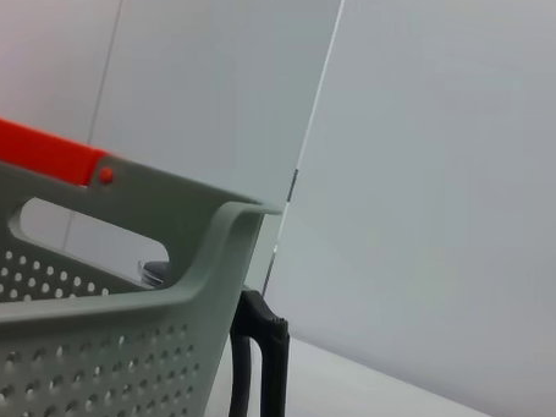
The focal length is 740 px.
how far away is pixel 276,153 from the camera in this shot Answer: About 88.4 centimetres.
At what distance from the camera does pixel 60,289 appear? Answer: Maybe 42.5 centimetres.
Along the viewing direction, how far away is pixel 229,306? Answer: I'd say 33.1 centimetres.
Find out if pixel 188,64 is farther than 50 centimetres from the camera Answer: yes
